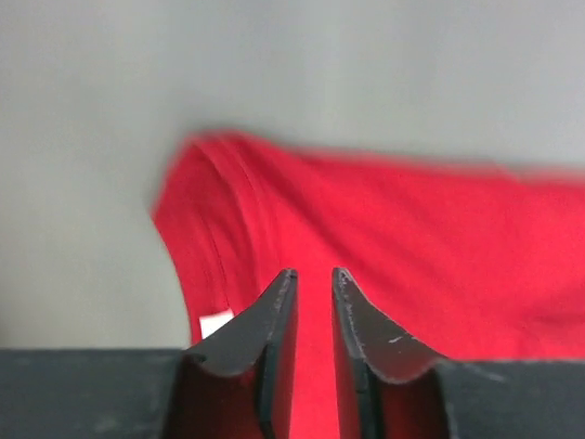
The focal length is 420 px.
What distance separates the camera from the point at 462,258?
0.285m

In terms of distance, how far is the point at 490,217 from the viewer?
0.923 feet

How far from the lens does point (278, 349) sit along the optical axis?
0.082 meters

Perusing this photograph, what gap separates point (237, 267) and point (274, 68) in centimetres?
11.8

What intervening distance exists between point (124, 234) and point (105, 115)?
0.067 m

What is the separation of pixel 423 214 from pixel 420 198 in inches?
0.41

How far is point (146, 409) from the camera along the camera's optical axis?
3.2 cm

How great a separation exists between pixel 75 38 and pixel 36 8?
0.021m

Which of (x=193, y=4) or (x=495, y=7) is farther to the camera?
(x=495, y=7)

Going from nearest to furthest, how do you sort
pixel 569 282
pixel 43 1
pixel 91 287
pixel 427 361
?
pixel 427 361 → pixel 43 1 → pixel 91 287 → pixel 569 282

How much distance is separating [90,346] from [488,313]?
0.267 m

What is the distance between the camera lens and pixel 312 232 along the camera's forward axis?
0.824 ft

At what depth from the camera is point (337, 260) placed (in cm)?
26.1

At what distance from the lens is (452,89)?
263 mm

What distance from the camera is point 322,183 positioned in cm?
25.5

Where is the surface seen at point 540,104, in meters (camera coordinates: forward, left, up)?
(0.276, -0.166, 0.077)

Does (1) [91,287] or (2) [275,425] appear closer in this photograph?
(2) [275,425]

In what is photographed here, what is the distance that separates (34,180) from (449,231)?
251 mm

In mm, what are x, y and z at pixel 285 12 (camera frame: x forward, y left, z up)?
(238, 4, 116)

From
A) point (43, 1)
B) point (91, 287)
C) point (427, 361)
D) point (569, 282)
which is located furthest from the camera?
point (569, 282)

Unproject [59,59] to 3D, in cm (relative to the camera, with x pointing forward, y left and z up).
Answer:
(22.4, 12.1, 8.3)

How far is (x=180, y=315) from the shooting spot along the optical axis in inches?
10.39
